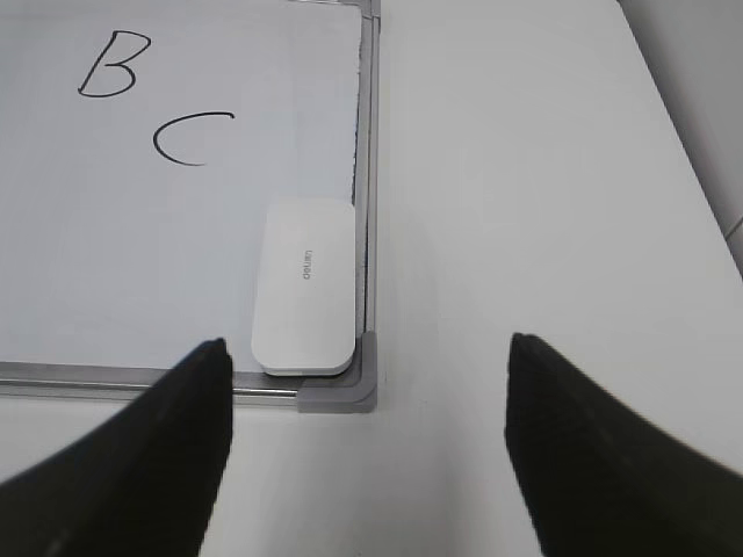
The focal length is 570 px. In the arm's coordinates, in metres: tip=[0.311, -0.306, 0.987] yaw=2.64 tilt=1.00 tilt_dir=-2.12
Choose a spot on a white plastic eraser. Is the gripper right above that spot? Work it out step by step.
White plastic eraser: pixel (304, 288)
Where the gripper would land: (329, 529)
Error right in the image: about -0.020 m
Error up in the image: about 0.141 m
Image right, in the arm's axes = (cos(yaw), sin(yaw)) = (cos(2.64), sin(2.64)) = (-0.877, 0.481)
Image up, in the arm's axes = (-sin(yaw), cos(yaw)) = (-0.481, -0.877)
Move = error right * image right + error up * image up = -0.020 * (-0.877, 0.481) + 0.141 * (-0.481, -0.877) = (-0.050, -0.133) m
Goal = tip + move = (0.311, -0.306) + (-0.050, -0.133) = (0.261, -0.439) m
Distance to move = sqrt((-0.050)^2 + (-0.133)^2) = 0.142 m
Lined up (within 0.02 m)? 0.142 >= 0.02, so no
